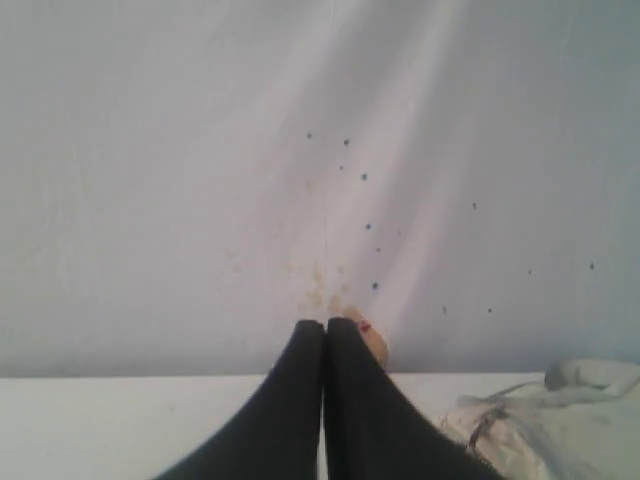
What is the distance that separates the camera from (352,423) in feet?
0.244

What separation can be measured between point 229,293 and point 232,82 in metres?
0.344

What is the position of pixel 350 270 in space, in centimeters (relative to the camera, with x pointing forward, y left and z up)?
(81.7, -5.3, -8.7)

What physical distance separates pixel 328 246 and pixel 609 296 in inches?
18.58

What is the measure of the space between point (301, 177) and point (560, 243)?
0.431m

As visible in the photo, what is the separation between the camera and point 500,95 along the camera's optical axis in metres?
0.753

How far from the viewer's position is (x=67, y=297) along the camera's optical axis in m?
0.840

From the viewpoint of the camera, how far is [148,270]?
82.7 centimetres

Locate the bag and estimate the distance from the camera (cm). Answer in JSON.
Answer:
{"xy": [560, 421], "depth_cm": 44.2}

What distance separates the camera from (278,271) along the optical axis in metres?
0.822

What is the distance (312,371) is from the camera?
0.296ft

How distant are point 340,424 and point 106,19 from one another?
2.631ft

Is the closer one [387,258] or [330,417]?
[330,417]

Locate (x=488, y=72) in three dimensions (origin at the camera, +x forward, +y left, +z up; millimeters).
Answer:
(747, -256, 219)

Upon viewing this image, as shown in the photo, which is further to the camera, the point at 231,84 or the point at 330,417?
the point at 231,84

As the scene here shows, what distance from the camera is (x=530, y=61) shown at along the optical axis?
0.742m

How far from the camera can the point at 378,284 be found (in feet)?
2.691
